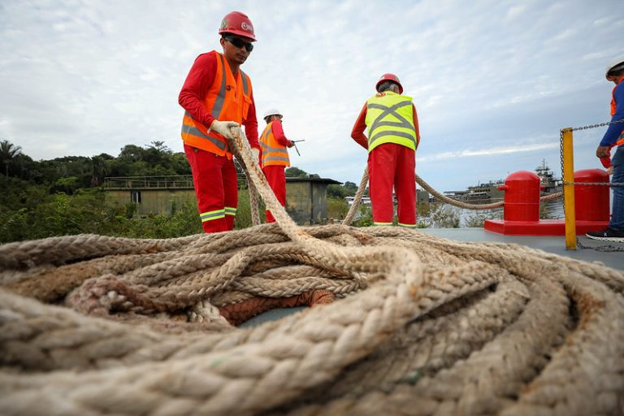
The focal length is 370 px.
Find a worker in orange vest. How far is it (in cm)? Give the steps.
Pixel: (217, 120)
Endpoints: (209, 231), (228, 13)
Size in the image = √((228 - 209)² + (231 - 13)²) = 219 px
Actual size ≈ 169.7 cm
Depth = focal length · actual size / size in the image = 370 · 169.7 / 219 = 286.7 cm
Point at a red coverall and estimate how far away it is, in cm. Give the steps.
Pixel: (207, 162)
Endpoints: (202, 54), (222, 230)
Size in the image = √((222 - 202)² + (230 - 54)²) = 177 px
Actual size ≈ 135.3 cm
Depth = focal length · actual size / size in the image = 370 · 135.3 / 177 = 282.8 cm
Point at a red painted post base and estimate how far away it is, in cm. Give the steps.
Pixel: (540, 226)
Endpoints: (483, 227), (607, 224)
Size in the image = √((607 - 483)² + (227 - 224)²) = 124 px
Actual size ≈ 135.0 cm
Depth = focal length · actual size / size in the image = 370 · 135.0 / 124 = 402.8 cm
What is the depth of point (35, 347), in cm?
123.7
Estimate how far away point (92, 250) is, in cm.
181.0
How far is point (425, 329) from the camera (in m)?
1.423
